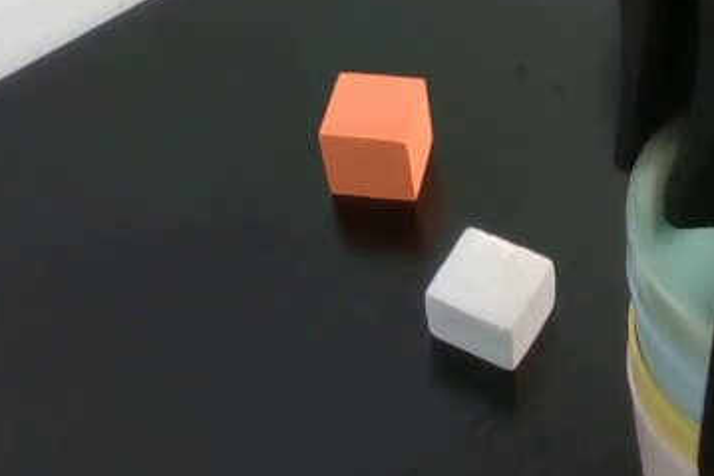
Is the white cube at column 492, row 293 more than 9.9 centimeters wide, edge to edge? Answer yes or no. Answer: No
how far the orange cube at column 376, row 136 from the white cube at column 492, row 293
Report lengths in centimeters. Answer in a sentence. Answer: A string stretched from the orange cube at column 376, row 136 to the white cube at column 492, row 293 would measure 8.1 centimeters.
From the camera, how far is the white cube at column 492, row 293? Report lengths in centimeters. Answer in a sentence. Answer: Along the camera's viewing axis, the white cube at column 492, row 293 is 41.8 centimeters out.
